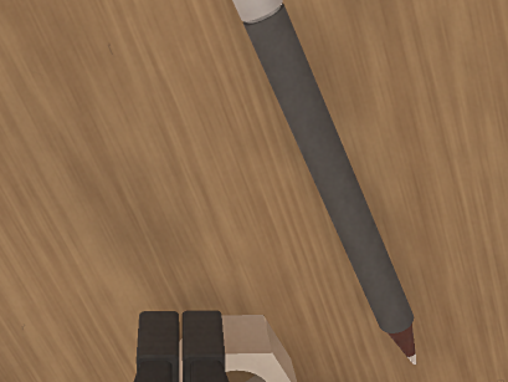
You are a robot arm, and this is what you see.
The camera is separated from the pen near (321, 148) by 0.173m.
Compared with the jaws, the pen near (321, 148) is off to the right.
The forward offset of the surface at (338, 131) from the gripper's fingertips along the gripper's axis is 0.021m.
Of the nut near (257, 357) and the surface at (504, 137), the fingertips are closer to the nut near (257, 357).
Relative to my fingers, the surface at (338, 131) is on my right.
